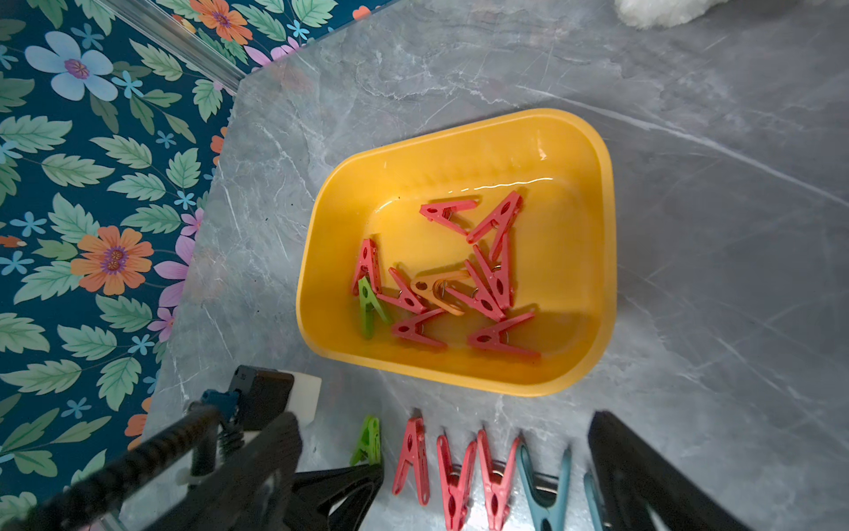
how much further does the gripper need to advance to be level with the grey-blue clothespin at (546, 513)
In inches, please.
1.5 in
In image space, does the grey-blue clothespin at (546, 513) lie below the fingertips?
yes
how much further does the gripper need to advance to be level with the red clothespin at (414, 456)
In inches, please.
3.3 in
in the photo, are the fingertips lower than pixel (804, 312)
yes
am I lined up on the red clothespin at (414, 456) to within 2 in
no
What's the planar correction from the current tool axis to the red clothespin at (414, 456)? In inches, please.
left: 0.7 in, then down: 5.9 in
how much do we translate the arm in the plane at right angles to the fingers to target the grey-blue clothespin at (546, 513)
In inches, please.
right: 2.7 in, then down: 5.0 in
